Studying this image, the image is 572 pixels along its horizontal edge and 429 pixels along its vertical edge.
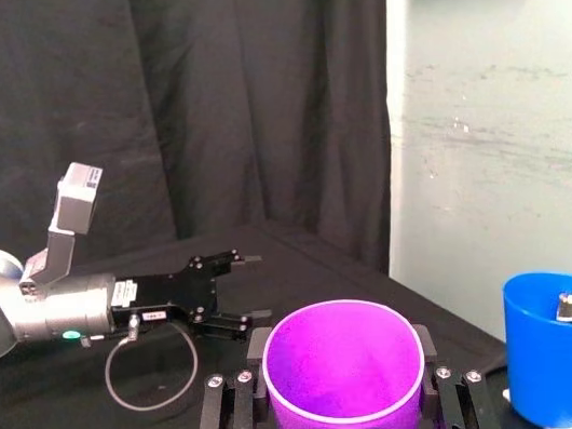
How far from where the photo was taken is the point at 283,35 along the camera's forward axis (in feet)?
2.733

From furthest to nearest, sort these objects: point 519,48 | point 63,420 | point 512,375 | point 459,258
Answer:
point 459,258
point 519,48
point 63,420
point 512,375

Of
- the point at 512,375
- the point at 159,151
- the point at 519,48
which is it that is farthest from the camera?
the point at 159,151

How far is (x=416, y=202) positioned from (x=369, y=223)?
0.118 meters

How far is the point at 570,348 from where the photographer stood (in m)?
0.227

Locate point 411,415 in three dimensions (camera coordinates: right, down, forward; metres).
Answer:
(0.039, 0.062, 0.131)

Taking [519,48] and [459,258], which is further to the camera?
[459,258]

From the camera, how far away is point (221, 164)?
2.886 feet

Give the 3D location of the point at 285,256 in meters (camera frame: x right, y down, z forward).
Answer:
(0.000, 0.075, 0.762)

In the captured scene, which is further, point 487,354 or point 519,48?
point 519,48

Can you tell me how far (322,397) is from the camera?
16.9 cm

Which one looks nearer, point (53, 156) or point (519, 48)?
point (519, 48)

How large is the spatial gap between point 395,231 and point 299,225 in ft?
0.837

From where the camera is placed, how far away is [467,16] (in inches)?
29.24

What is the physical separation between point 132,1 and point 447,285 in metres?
0.848

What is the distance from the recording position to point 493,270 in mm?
827

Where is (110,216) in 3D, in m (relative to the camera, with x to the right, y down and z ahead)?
(-0.325, 0.004, 0.806)

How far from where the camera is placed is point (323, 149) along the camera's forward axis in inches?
37.39

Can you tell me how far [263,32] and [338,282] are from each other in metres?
0.501

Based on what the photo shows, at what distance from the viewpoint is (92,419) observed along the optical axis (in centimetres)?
43.7

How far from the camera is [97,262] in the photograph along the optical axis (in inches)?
32.21

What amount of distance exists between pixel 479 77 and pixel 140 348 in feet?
2.330

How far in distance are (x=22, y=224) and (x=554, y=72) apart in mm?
914
